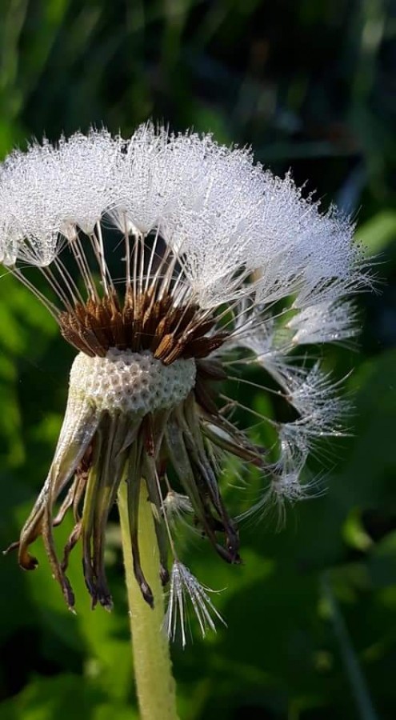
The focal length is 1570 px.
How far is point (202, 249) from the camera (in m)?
0.12
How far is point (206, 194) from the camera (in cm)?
12.4
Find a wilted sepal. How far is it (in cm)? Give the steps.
Location: (55, 484)
Endpoints: (33, 569), (82, 399)
Size in pixels = √((82 - 33)² + (569 - 399)²) = 177 px
Physical size ≈ 1.4 cm
Distance = focal length × physical size / size in pixels = 1570 × 1.4 / 177 = 12.4 cm
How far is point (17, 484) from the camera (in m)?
0.17
